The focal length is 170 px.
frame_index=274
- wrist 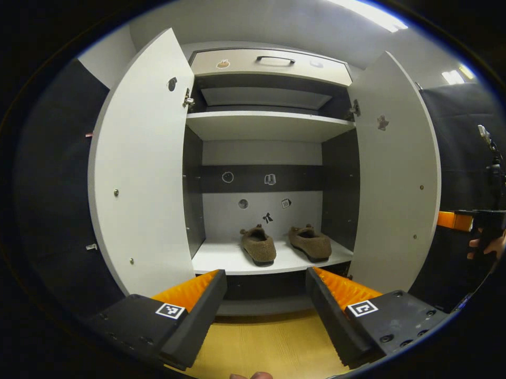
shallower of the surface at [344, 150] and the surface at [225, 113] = the surface at [225, 113]
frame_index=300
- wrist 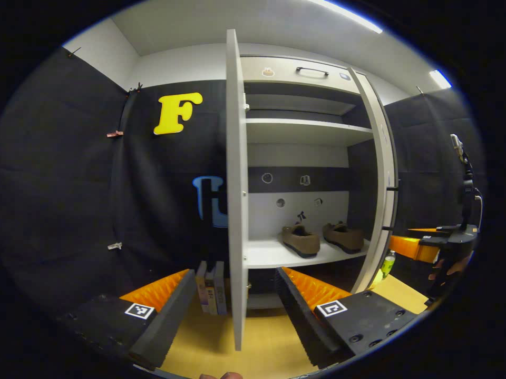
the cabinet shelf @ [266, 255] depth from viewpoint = 506 millimeters
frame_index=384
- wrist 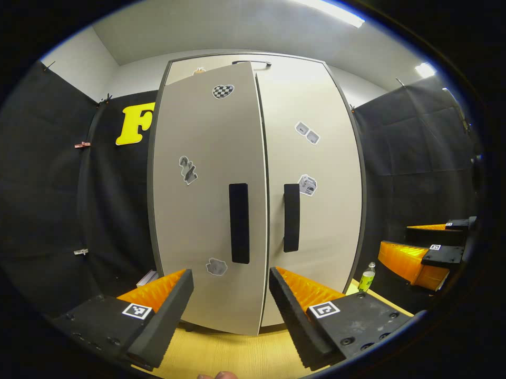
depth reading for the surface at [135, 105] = 826 millimeters
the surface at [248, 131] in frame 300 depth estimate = 563 millimeters
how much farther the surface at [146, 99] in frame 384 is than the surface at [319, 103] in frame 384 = 531 millimeters
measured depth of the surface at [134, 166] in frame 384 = 814 millimeters
